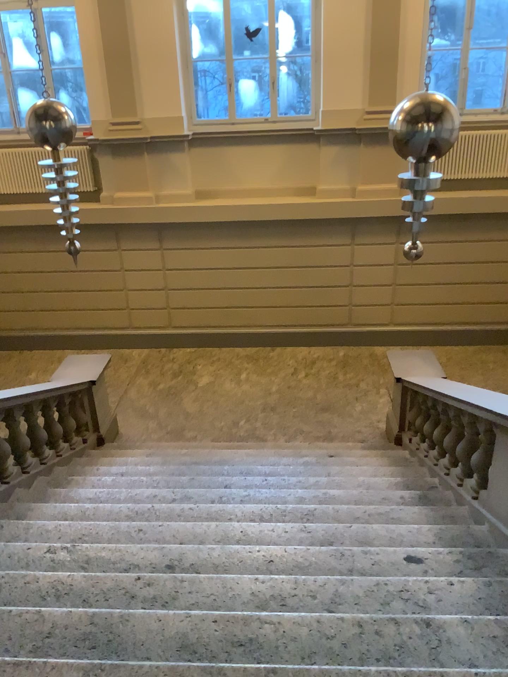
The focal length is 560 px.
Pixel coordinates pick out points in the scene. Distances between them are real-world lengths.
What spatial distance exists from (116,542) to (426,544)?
5.60 ft

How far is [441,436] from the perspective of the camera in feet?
14.0

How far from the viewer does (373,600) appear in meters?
2.42

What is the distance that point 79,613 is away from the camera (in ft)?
7.64

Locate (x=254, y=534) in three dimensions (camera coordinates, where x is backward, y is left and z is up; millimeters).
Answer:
(-3191, -6, -1157)

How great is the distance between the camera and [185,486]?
422 centimetres

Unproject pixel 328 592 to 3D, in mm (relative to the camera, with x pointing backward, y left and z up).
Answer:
(-2477, -332, -1155)

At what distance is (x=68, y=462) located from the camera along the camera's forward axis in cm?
489

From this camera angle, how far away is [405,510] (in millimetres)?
3617

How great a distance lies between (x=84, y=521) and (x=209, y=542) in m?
0.91

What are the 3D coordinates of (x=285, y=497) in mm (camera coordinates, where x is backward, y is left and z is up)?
(-3932, -230, -1165)

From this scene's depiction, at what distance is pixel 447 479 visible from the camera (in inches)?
167

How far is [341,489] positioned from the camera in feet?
13.5

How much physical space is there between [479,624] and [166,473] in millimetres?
2868

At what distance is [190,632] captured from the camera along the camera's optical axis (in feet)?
7.24

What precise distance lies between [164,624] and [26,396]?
8.55ft
